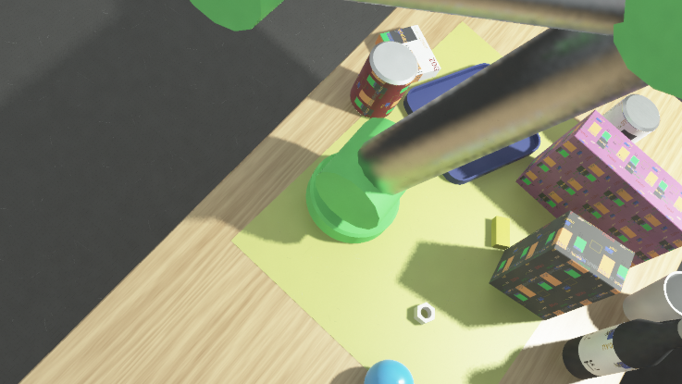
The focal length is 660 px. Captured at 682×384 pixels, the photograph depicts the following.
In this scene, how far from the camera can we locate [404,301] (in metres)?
0.928

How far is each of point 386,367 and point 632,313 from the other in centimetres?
42.0

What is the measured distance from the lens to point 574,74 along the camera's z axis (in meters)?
0.515

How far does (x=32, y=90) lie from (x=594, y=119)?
145.7cm

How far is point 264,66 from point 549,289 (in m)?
1.299

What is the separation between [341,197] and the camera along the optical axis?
0.851 meters

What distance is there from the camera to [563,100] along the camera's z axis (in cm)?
54.0

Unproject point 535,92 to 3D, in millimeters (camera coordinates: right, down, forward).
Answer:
(161, -83, 552)

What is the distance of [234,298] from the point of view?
866mm

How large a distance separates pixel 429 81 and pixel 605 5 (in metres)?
0.635

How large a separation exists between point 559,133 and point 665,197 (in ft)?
0.797

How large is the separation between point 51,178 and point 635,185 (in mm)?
1386

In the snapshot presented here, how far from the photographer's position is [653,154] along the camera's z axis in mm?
1156

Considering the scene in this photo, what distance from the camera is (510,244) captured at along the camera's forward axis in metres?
1.009

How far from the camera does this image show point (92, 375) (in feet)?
2.575

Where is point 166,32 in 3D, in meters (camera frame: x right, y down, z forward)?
(-0.517, -0.470, 1.932)

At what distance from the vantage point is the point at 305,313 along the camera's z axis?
34.82 inches

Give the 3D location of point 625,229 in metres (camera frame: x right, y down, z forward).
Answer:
(0.413, 0.055, 0.967)
